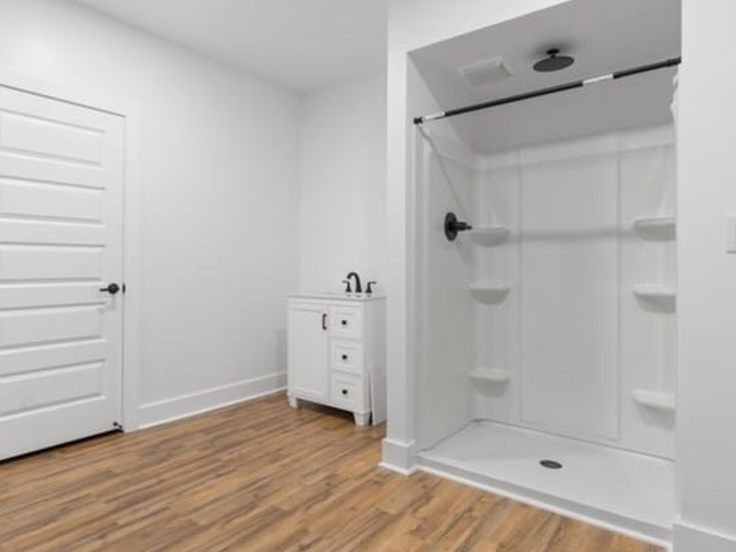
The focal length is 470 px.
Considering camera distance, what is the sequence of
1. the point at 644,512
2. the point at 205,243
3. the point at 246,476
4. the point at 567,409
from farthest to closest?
the point at 205,243 → the point at 567,409 → the point at 246,476 → the point at 644,512

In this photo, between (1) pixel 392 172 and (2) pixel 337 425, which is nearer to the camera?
(1) pixel 392 172

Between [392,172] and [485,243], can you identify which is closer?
[392,172]

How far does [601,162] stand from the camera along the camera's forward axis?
2.73 metres

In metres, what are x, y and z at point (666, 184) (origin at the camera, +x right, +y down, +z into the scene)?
(1.56, -0.48, 2.55)

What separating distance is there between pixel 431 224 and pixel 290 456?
5.02 ft

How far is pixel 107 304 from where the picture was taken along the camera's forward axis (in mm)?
2924

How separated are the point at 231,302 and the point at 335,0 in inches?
88.4

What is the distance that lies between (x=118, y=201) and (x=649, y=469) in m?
3.38

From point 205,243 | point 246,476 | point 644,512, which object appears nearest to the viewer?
point 644,512

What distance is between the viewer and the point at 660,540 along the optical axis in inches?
73.6

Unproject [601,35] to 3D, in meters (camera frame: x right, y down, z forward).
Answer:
(1.12, -1.16, 2.32)

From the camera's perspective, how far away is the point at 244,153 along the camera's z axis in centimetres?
380

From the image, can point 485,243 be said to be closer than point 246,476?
No

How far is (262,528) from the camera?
1917 mm

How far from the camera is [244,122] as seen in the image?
12.4 feet

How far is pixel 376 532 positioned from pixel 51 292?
7.29 feet

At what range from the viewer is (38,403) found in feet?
8.61

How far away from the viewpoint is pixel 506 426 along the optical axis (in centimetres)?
308

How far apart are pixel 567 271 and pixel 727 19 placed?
1.47m

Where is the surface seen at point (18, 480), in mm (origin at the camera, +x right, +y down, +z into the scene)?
(-1766, 1031, 2302)

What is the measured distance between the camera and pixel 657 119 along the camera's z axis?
257cm

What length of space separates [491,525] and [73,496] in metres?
1.90
